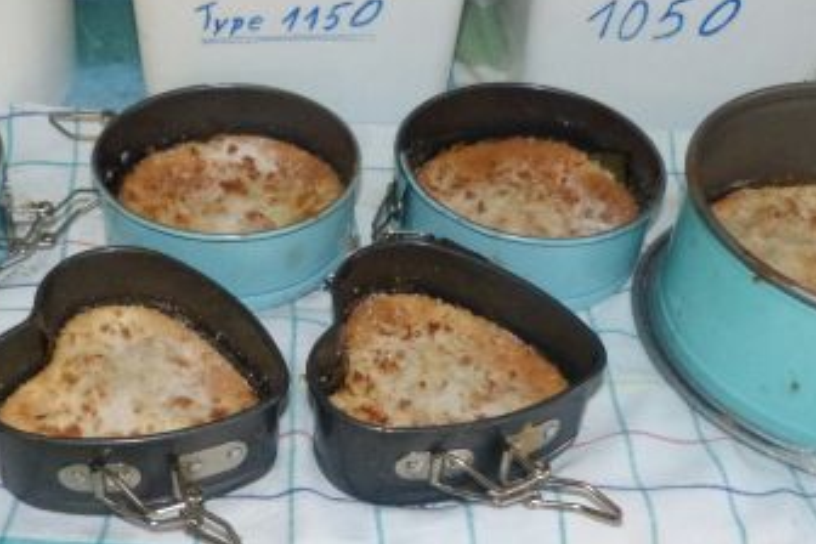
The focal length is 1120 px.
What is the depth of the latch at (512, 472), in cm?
42.4
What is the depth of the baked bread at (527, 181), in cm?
55.4
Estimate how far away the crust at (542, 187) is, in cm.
55.4
